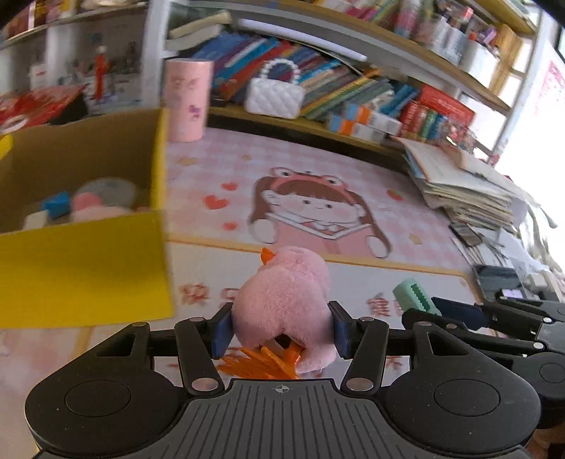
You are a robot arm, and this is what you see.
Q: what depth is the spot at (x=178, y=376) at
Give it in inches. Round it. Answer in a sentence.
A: Along the camera's viewing axis, the spot at (x=178, y=376) is 7 inches out.
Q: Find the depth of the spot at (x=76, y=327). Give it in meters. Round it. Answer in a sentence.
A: From the lens, the spot at (x=76, y=327) is about 0.17 meters away.
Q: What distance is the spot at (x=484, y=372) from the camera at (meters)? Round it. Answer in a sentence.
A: The camera is separated from the spot at (x=484, y=372) by 0.05 meters.
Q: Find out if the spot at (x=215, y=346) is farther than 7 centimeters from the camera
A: Yes.
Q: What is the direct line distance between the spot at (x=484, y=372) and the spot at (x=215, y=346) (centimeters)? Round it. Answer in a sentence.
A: The segment joining the spot at (x=484, y=372) and the spot at (x=215, y=346) has a length of 10 centimeters.
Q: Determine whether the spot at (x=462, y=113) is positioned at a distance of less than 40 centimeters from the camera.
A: No.
